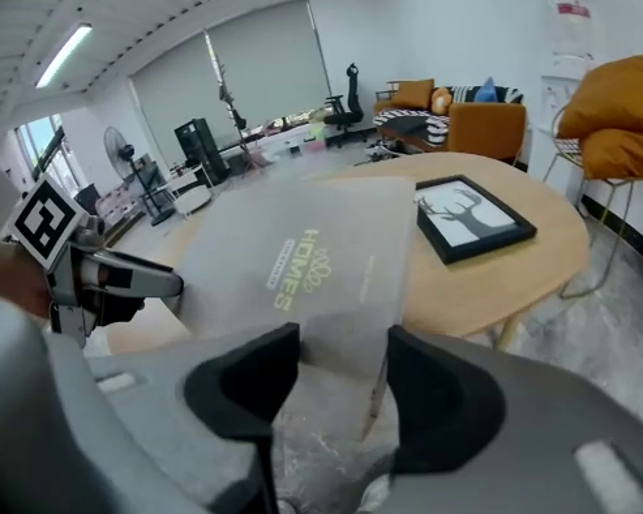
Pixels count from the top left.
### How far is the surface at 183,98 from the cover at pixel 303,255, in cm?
Approximately 454.1 cm.

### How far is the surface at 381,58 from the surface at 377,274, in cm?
Approximately 387.0 cm.

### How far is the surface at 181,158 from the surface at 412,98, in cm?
Approximately 426.2 cm.

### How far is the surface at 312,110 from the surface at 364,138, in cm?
Approximately 115.9 cm.

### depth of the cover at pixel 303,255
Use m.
Approximately 0.127 m.

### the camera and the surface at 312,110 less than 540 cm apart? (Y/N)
Y.

